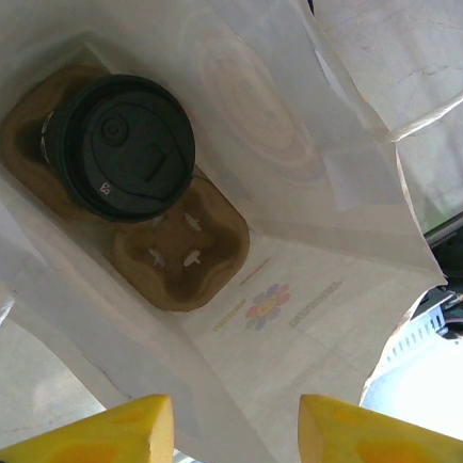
<question>With fake shallow focus locked on the nearest part of the scene, which of the takeout coffee or the carrier would look softer?
A. the carrier
B. the takeout coffee</question>
<answer>A. the carrier</answer>
<question>Which image half, right or left, should the arm drop a lid in so it shares a side with the takeout coffee?
A. left
B. right</question>
<answer>A. left</answer>
<question>For the shortest reach from an image edge to the takeout coffee, should the arm enter from the right or left edge?
A. right
B. left</question>
<answer>B. left</answer>
<question>After rotating the image 180 degrees, would the carrier be shown lower than the takeout coffee?
A. yes
B. no</question>
<answer>B. no</answer>
